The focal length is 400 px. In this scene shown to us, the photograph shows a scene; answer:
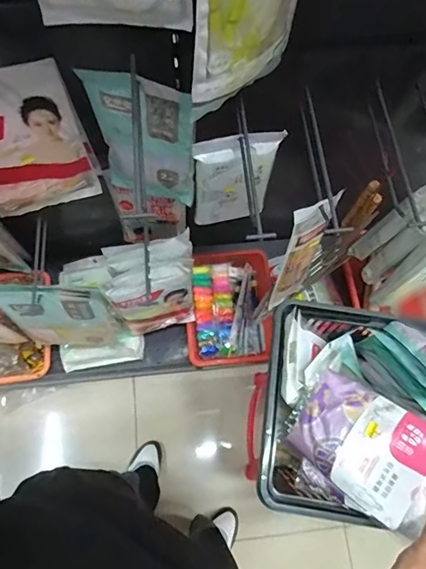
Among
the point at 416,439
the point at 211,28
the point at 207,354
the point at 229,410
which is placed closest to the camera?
the point at 211,28

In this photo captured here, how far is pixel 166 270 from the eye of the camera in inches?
32.38

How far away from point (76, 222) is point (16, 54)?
0.617 m

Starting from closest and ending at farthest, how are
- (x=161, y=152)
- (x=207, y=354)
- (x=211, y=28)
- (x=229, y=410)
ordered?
(x=211, y=28) < (x=161, y=152) < (x=207, y=354) < (x=229, y=410)

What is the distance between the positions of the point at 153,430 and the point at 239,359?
1.416ft

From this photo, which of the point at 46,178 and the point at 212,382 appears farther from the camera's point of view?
the point at 212,382

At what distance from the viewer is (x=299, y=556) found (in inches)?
45.15

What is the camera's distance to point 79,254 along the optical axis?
49.41 inches

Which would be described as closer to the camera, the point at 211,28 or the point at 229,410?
the point at 211,28

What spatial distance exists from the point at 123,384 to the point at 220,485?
48.9cm

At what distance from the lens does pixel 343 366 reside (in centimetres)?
68.1

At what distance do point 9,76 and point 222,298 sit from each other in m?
0.787

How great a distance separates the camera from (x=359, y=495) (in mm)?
554

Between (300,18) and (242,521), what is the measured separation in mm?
1287

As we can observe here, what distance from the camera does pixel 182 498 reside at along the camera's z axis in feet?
4.262

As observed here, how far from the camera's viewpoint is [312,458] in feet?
1.953

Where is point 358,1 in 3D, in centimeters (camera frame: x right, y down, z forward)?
(22.8, -44.4, 63.2)

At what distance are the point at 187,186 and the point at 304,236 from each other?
0.752 feet

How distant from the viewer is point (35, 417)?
146.0 centimetres

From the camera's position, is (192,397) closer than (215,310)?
No

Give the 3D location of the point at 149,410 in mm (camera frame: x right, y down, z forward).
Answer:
(-208, 414, 1331)

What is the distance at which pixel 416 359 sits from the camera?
59.2 centimetres

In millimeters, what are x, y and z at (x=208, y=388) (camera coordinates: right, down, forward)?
(-14, 339, 1325)
